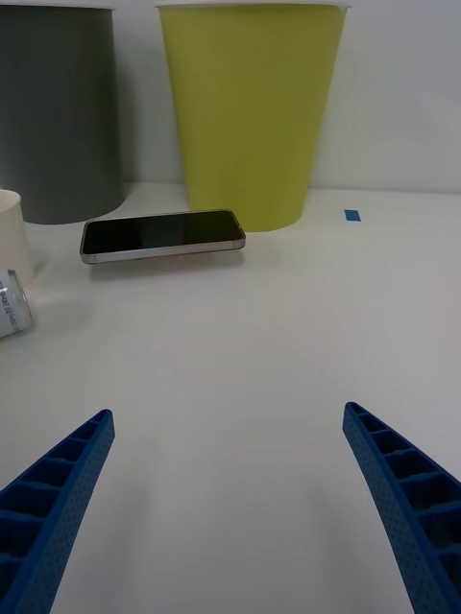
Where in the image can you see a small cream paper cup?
(12, 235)

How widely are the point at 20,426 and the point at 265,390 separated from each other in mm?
165

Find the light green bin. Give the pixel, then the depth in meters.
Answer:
(253,109), 0.383 meters

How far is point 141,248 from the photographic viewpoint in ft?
1.181

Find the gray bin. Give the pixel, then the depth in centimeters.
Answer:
(57, 109), 41.6 centimeters

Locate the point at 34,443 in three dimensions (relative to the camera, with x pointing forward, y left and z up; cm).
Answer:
(23.4, 12.2, -8.5)

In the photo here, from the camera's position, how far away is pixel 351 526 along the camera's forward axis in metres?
0.196

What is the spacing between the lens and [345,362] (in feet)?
0.958

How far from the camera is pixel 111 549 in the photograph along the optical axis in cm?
18.7

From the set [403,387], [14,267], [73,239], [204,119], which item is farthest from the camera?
[73,239]

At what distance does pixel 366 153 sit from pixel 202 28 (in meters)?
0.326

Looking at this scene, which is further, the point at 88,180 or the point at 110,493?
the point at 88,180

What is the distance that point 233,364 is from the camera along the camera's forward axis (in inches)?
11.44

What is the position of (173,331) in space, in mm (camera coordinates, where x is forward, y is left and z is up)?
(321, 47, -20)

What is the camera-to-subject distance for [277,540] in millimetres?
190

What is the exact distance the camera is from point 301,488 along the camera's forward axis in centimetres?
21.2

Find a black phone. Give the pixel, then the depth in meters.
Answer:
[161,233], 0.385 meters

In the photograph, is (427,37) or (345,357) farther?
(427,37)

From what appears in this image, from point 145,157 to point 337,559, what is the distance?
589 mm

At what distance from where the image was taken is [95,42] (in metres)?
0.405

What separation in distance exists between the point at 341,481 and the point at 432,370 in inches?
4.92
